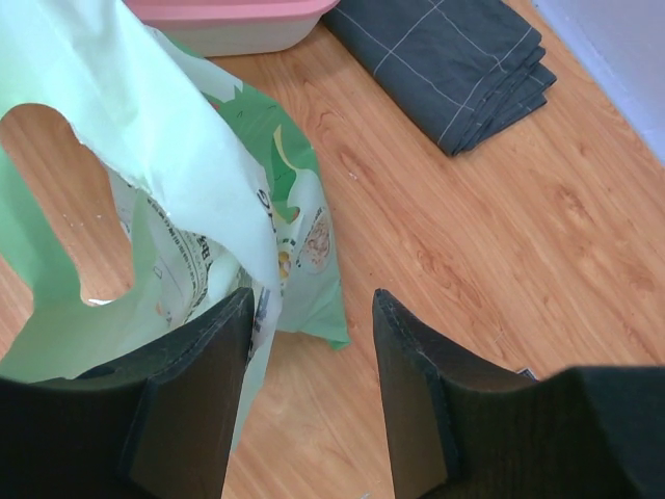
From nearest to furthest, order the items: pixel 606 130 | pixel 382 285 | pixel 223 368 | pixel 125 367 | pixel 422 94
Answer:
1. pixel 125 367
2. pixel 223 368
3. pixel 382 285
4. pixel 422 94
5. pixel 606 130

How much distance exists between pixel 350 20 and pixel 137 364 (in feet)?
1.416

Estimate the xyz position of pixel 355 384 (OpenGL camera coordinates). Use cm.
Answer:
(2.3, -12.0, -35.3)

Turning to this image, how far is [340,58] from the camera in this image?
1.409ft

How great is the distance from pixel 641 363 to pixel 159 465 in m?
0.512

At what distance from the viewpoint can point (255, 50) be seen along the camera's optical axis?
39.8 centimetres

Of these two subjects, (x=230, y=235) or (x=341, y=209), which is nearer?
(x=230, y=235)

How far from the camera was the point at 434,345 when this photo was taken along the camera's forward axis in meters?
0.093

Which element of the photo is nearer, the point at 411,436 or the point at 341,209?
the point at 411,436

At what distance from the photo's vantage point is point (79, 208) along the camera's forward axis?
337 millimetres

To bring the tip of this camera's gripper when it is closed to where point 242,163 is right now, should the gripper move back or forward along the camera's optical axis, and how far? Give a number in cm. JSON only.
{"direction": "back", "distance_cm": 1.9}

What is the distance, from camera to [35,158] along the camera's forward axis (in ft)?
1.109

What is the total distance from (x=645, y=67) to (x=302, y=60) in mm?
412

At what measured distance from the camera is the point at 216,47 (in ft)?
1.230

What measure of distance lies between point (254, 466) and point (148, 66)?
0.302m

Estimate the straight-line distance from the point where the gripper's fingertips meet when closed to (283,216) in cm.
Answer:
11.9

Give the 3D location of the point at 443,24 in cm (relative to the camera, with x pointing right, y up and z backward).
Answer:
(12.4, 24.3, -43.8)

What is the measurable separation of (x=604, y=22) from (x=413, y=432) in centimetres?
59.8

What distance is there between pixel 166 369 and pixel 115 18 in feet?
0.375

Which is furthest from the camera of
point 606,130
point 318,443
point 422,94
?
point 606,130

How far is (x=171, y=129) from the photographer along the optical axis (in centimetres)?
12.6

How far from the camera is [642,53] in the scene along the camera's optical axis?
0.473m

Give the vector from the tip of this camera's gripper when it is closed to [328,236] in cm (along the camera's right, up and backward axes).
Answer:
(0.6, 2.7, -14.7)

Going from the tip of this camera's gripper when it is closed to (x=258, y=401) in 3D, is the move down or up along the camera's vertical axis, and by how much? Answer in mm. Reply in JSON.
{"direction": "down", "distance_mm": 108}

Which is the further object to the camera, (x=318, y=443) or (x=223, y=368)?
(x=318, y=443)

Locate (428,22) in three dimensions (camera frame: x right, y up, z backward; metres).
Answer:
(0.107, 0.243, -0.434)

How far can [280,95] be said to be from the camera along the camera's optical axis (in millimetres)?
403
